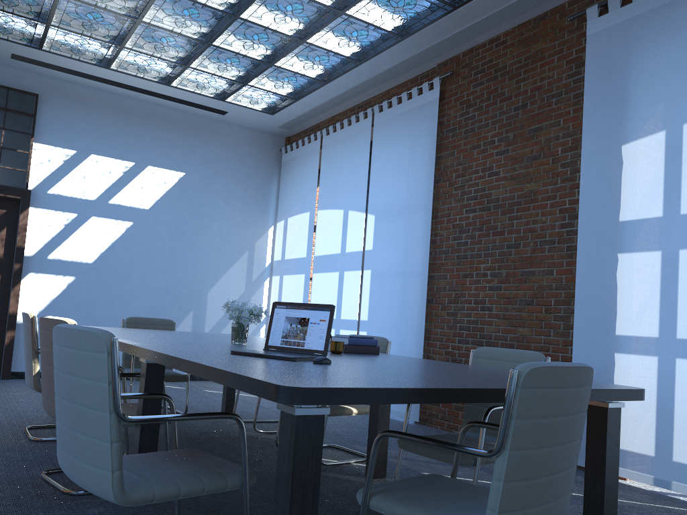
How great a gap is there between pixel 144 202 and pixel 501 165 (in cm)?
520

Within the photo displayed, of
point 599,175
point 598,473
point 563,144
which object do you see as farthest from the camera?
point 563,144

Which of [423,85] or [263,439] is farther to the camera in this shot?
[423,85]

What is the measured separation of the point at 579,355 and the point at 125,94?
695 cm

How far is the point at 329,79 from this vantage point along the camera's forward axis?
7385 mm

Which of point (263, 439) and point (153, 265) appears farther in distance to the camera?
point (153, 265)

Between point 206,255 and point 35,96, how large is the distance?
3.08m

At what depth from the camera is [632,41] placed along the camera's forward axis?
463 cm

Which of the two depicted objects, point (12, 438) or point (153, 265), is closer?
point (12, 438)

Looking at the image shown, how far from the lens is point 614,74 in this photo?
15.5ft

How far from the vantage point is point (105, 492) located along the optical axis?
1940mm

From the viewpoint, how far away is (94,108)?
8.21 metres

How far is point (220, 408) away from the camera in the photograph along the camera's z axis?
6.44 meters

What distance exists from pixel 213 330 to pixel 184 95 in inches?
135

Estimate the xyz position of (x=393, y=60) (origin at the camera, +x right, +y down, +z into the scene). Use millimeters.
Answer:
(562, -2489, 6686)

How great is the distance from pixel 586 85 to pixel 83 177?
252 inches

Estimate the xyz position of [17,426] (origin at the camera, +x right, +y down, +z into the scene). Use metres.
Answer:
(-2.60, 1.16, 4.75)

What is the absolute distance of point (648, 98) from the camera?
446 centimetres

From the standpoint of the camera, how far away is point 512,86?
573 centimetres

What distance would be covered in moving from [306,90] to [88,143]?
3092 millimetres

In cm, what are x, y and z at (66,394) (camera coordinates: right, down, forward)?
(-98, 40, 211)

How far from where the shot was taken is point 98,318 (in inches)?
322

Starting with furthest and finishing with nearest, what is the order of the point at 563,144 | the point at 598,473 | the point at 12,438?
the point at 563,144 > the point at 12,438 > the point at 598,473
